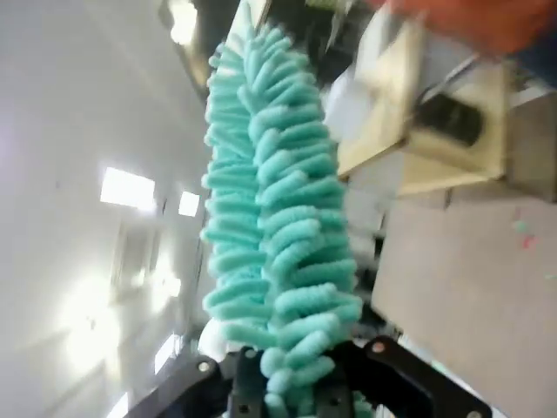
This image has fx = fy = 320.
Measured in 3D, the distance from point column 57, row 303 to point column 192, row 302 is 3.34 meters.
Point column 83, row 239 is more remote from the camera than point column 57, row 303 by 0.28 meters.
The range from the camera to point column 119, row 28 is 1.82 meters.
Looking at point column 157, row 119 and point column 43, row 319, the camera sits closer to point column 43, row 319.
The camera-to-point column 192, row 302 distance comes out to 4.99 meters.
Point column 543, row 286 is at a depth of 0.39 meters.
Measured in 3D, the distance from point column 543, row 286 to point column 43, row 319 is 2.42 meters.
